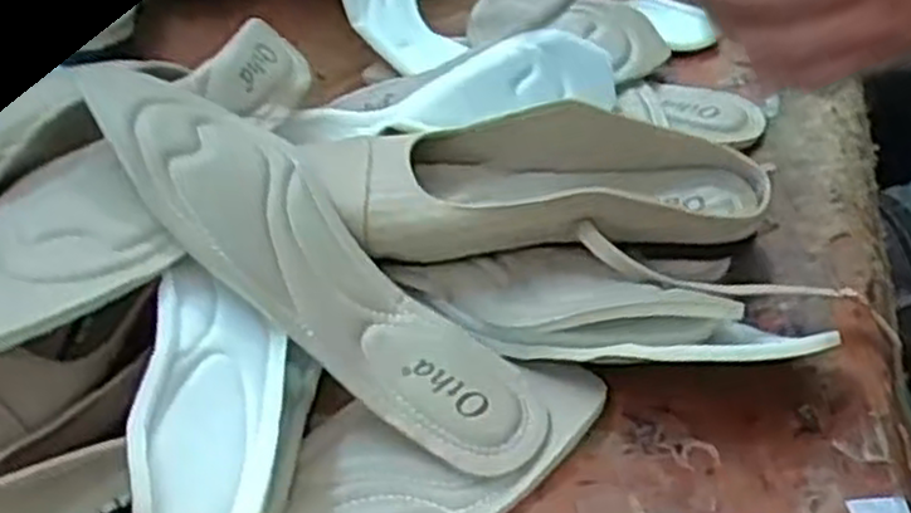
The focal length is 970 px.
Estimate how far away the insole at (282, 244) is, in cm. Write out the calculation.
Edge pixels: (102, 64), (511, 470)
Physical size ≈ 24.8 cm
Size in pixels = √((511 − 102)² + (470 − 64)²) = 576 px
Distance from the camera = focal length × physical size ÷ size in pixels = 970 × 24.8 ÷ 576 = 41.8 cm
